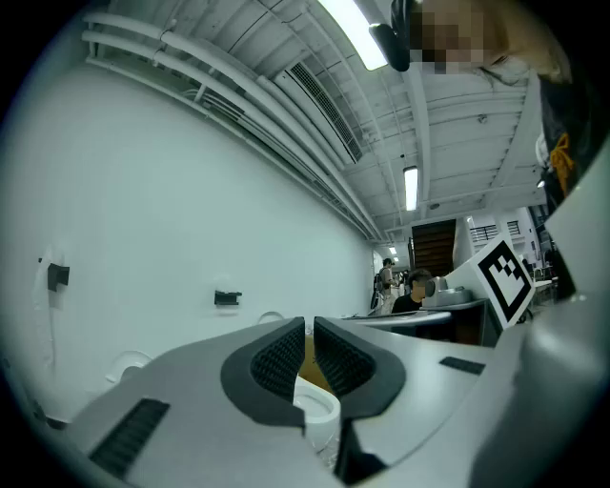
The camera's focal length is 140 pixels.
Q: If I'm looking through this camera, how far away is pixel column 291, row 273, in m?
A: 1.6 m.
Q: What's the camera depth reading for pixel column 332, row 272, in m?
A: 2.3 m.
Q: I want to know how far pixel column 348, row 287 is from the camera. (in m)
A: 2.7 m.
